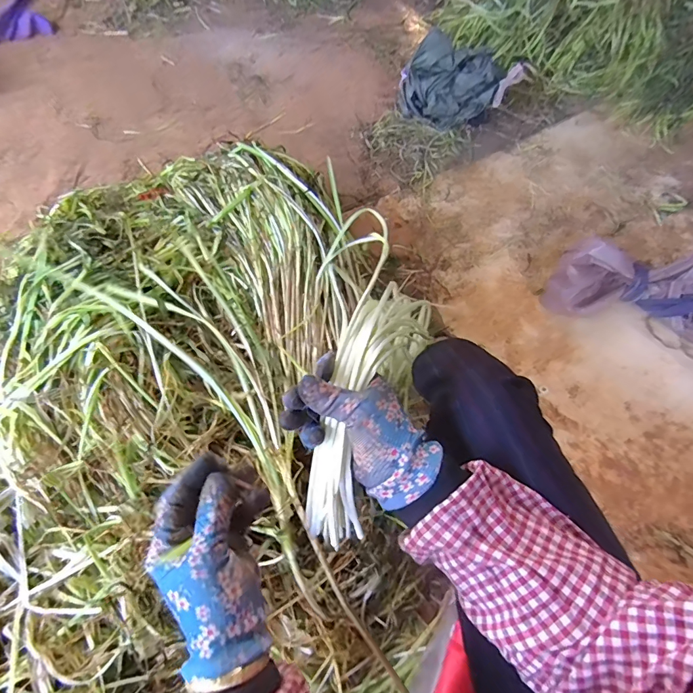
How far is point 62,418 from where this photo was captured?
1.695 feet

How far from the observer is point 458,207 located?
948mm

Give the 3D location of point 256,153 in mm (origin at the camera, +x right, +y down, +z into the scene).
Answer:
(-157, -336, 717)

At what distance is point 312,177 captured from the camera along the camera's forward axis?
737 millimetres

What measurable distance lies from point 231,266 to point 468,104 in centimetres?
75.8

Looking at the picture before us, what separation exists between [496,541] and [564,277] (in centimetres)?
63.6

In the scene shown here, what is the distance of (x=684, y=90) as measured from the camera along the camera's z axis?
1.031 meters

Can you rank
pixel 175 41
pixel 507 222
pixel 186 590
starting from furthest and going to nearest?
pixel 175 41 > pixel 507 222 > pixel 186 590

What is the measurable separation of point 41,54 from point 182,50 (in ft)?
1.301

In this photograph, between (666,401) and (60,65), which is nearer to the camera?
(666,401)

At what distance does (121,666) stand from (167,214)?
642mm

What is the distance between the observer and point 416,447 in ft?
1.066

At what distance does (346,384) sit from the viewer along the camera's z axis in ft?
1.136

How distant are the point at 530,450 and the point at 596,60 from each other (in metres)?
1.204

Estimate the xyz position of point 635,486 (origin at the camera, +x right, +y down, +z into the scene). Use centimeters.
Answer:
(48.9, 23.7, 69.5)

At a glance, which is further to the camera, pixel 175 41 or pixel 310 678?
pixel 175 41

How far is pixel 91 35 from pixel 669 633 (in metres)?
1.746

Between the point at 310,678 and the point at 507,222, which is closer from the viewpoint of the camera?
the point at 310,678

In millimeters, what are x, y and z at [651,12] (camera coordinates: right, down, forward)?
(757, -829, 1020)

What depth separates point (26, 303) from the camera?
1.831 ft

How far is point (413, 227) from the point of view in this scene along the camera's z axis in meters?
0.929

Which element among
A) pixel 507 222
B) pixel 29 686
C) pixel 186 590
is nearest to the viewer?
pixel 186 590

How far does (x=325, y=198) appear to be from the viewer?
72.7 cm
